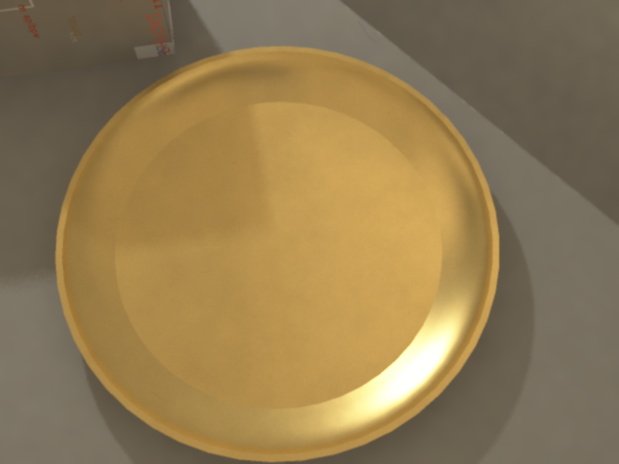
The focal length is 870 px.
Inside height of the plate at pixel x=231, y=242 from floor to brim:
0.011 m
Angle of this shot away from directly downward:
21 degrees
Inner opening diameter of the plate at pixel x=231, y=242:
0.166 m
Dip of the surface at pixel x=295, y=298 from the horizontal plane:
0 degrees
